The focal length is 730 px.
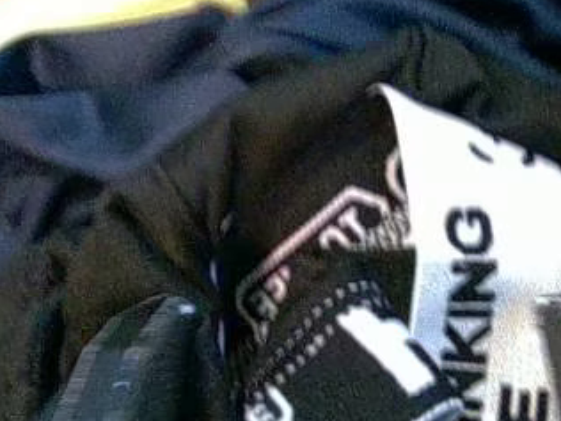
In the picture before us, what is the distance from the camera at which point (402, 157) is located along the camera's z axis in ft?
0.372

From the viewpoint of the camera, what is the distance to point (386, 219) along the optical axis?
0.113m

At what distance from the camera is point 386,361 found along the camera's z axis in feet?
0.318

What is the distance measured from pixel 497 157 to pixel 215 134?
0.151ft

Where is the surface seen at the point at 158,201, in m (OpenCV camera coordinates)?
(-0.020, -0.001, 0.118)

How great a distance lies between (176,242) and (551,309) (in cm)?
5.8

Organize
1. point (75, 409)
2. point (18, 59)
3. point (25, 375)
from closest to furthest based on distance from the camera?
point (75, 409)
point (25, 375)
point (18, 59)

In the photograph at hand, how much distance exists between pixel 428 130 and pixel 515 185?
0.053ft

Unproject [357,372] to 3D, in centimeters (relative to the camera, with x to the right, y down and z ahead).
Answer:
(1.0, 2.2, 9.7)

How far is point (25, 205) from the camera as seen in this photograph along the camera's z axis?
14.2cm

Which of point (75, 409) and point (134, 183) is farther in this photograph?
point (134, 183)

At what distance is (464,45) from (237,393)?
7.4cm

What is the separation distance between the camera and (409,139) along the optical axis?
4.48 inches

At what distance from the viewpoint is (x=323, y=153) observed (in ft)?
0.398

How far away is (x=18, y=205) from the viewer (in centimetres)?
14.3

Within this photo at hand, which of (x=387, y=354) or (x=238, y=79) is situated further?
(x=238, y=79)

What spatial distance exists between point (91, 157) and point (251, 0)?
0.218 ft

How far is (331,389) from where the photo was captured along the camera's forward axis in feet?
0.320

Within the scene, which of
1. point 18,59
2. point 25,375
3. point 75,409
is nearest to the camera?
point 75,409

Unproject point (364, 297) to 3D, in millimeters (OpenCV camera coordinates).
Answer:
(12, 13, 104)

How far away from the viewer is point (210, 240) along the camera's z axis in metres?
0.119

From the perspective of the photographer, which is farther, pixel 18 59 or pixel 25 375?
pixel 18 59

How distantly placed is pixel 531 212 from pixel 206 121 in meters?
0.055
